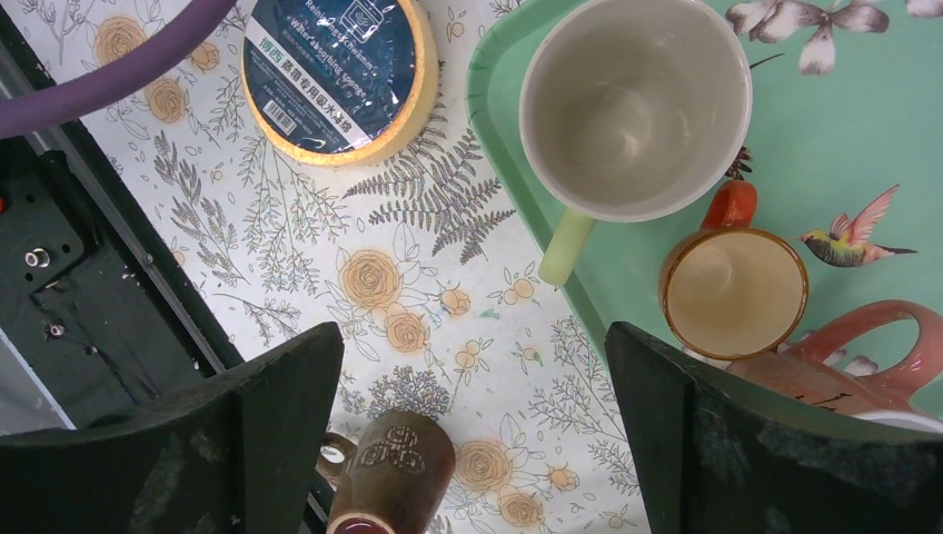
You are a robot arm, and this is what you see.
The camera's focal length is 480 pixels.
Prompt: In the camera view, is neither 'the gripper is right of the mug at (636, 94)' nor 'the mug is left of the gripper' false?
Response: no

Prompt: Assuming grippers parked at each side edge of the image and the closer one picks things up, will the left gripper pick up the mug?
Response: no

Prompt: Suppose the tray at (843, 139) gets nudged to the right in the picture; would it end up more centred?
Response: no

